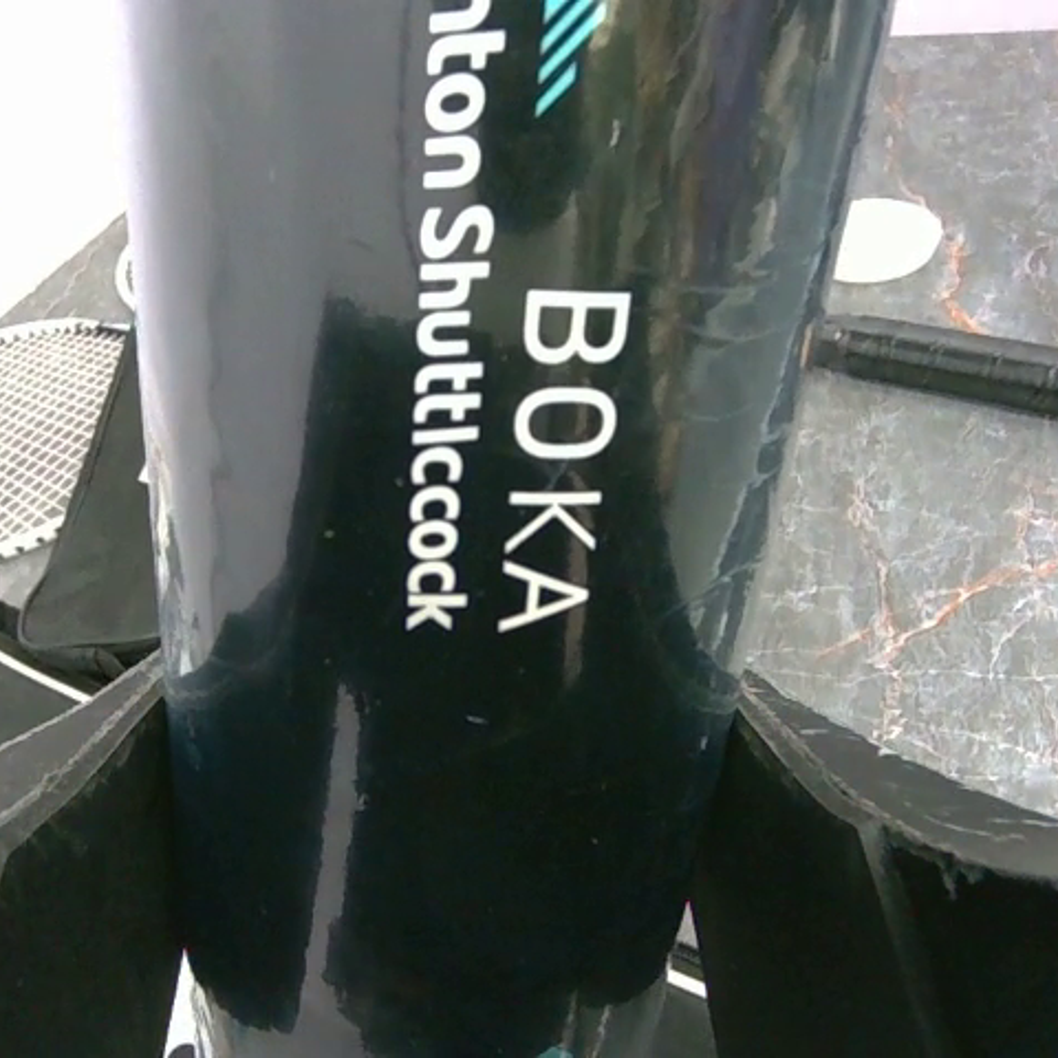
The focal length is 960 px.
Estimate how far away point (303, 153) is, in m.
0.07
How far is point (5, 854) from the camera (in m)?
0.08
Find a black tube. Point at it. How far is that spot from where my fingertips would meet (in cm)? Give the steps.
Where the fingertips would meet: at (446, 651), depth: about 14.9 cm
Black tube: at (459, 505), depth: about 7.5 cm
Forward = object depth - fingertip depth = 7.5 - 14.9 = -7.4 cm
Right of the fingertips: about 0.2 cm
Down from the fingertips: about -2.1 cm
Straight-line distance = sqrt(forward^2 + right^2 + down^2) = sqrt((-7.4)^2 + 0.2^2 + (-2.1)^2) = 7.7 cm
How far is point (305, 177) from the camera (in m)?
0.07
